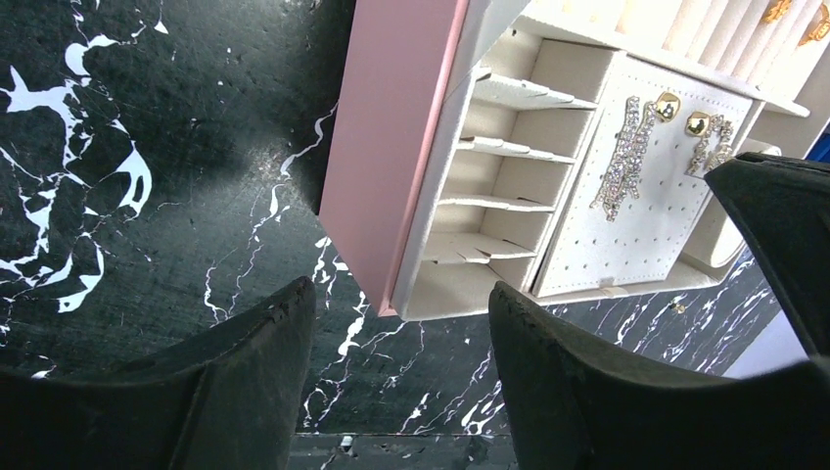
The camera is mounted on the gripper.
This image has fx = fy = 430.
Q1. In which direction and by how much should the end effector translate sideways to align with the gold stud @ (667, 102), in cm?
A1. Right 10.4 centimetres

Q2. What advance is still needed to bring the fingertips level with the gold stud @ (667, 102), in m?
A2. 0.064 metres

